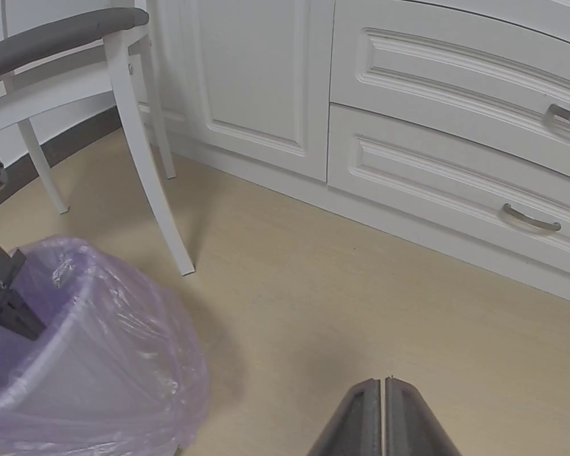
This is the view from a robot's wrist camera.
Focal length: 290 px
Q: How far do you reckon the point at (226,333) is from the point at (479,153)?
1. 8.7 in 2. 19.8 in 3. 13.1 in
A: 2. 19.8 in
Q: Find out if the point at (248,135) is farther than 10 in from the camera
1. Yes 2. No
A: 1. Yes
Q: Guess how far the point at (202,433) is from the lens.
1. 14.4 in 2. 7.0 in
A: 1. 14.4 in
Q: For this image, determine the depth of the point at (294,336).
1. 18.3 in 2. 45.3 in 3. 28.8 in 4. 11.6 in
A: 1. 18.3 in
